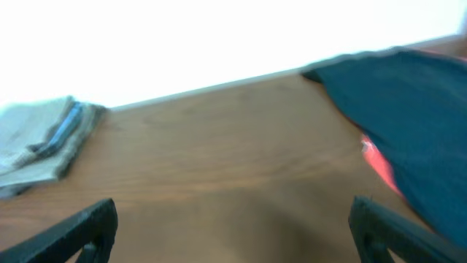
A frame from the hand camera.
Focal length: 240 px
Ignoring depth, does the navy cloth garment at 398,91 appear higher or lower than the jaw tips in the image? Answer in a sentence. In the image, the navy cloth garment at 398,91 appears higher than the jaw tips.
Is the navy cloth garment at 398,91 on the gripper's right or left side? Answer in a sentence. The navy cloth garment at 398,91 is positioned to the gripper's right.
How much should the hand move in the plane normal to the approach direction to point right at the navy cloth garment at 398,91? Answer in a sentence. The in-plane displacement from the gripper axis to the navy cloth garment at 398,91 amounts to 28.7cm right and 3.7cm down.
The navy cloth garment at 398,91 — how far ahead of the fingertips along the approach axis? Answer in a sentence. Moving straight along its axis, the tool tip reaches the level of the navy cloth garment at 398,91 after 32.9cm.
